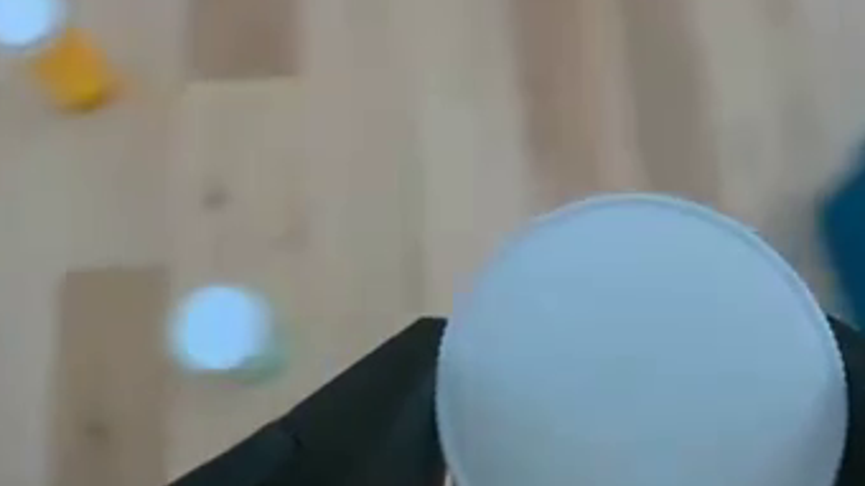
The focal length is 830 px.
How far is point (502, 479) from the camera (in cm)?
8.6
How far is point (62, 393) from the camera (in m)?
0.29
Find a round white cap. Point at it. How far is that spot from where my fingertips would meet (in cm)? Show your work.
Where the fingertips would meet: pixel (606, 343), depth ≈ 10.9 cm
Round white cap: pixel (222, 326), depth ≈ 24.6 cm
Ahead = object depth − fingertip depth = 24.6 − 10.9 = 13.7 cm
Right of the fingertips ≈ -10.2 cm
Down from the fingertips ≈ 1.9 cm
Straight-line distance = √(ahead² + right² + down²) = √(13.7² + (-10.2)² + 1.9²) = 17.2 cm
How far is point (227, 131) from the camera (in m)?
0.33
